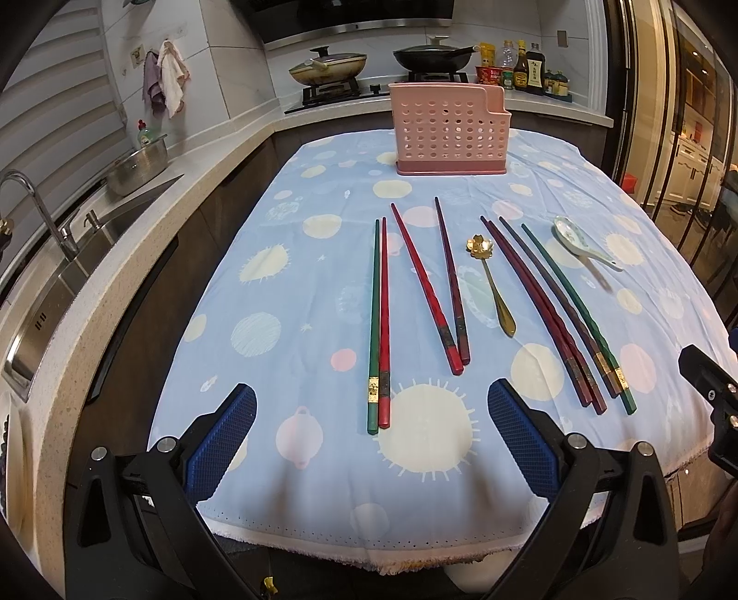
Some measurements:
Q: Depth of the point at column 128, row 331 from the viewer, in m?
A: 0.270
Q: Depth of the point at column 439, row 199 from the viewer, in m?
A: 0.348
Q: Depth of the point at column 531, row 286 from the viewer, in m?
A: 0.227
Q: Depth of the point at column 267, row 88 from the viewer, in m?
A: 1.024
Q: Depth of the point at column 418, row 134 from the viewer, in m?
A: 0.363
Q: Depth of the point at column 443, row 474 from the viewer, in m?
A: 0.143
